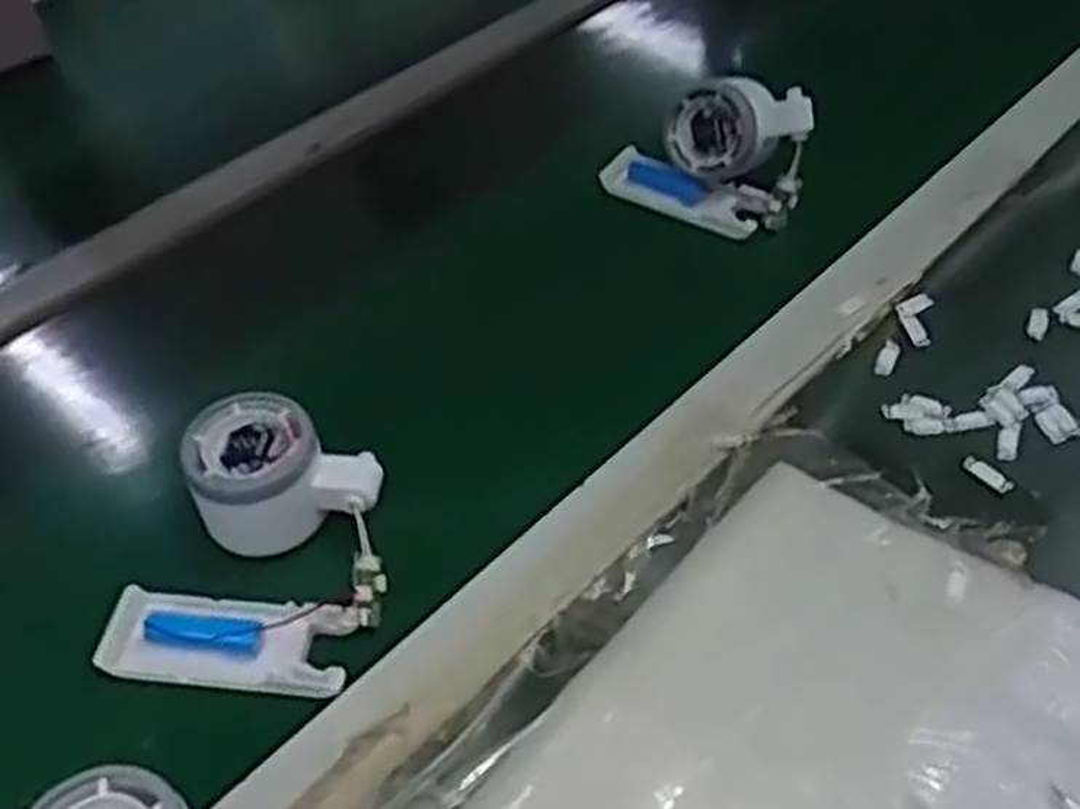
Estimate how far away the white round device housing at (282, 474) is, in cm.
48.5
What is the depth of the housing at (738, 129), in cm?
64.1
